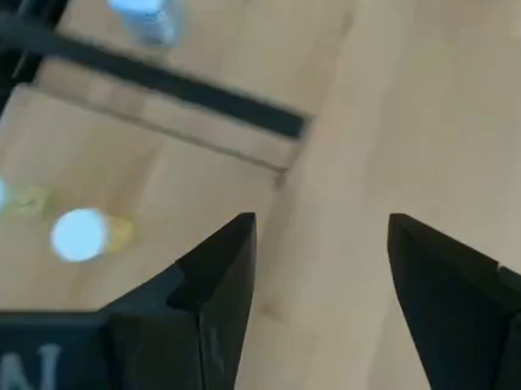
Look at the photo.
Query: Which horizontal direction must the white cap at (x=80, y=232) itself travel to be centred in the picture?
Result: right
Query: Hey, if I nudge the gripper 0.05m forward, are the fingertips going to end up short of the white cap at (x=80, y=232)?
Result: yes
